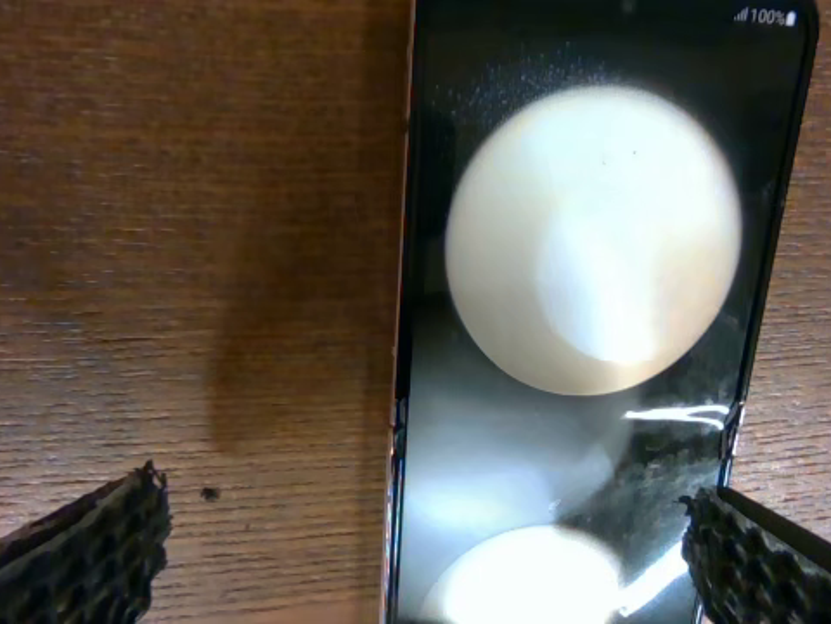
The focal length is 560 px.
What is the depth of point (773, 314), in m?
0.12
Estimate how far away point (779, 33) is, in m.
0.10
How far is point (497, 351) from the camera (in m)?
0.11
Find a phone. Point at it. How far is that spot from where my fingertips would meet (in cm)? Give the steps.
Where the fingertips would meet: pixel (433, 512), depth ≈ 9.5 cm
Phone: pixel (608, 110), depth ≈ 9.9 cm
Forward = object depth - fingertip depth = 9.9 - 9.5 = 0.4 cm
Right of the fingertips ≈ 3.1 cm
Down from the fingertips ≈ -7.0 cm
Distance = √(forward² + right² + down²) = √(0.4² + 3.1² + (-7.0)²) = 7.7 cm
